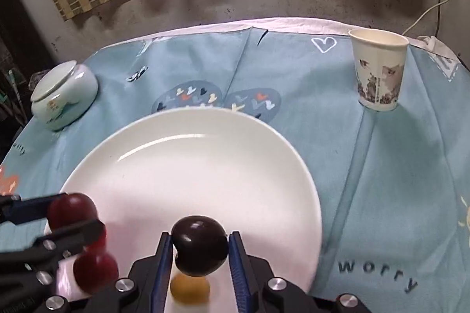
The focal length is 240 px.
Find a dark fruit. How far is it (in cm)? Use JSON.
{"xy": [199, 240], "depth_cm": 11.4}
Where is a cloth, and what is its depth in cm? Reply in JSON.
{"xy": [384, 203], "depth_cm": 16.0}
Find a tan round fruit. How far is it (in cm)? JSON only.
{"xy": [190, 291], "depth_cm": 14.8}
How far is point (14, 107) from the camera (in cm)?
136.7
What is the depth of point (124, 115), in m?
0.328
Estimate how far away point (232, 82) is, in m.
0.301
